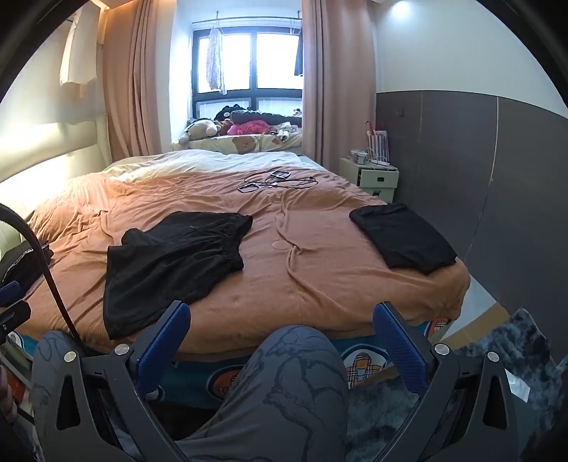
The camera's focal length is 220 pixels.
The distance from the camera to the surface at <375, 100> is 1.61 m.
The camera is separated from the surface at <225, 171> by 1.22 m.
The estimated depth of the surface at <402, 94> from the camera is 1.30 m.
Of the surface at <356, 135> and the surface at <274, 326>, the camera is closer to the surface at <274, 326>.
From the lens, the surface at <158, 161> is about 1.33 m away.
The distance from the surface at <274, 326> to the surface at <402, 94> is 1.92 m.
